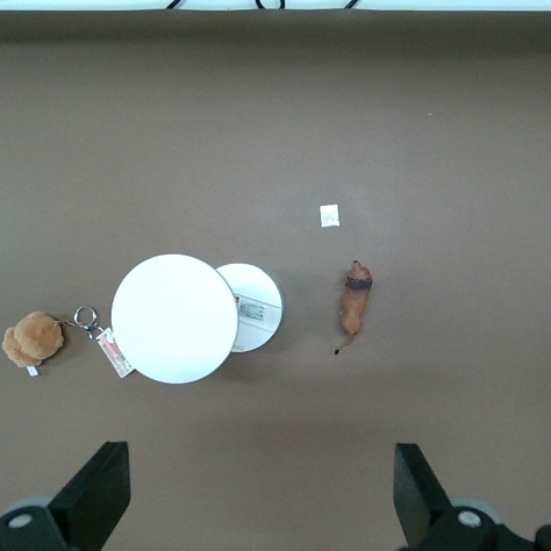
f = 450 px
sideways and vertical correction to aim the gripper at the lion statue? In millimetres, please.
90 millimetres right; 2 millimetres up
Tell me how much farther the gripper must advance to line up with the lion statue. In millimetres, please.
402 millimetres
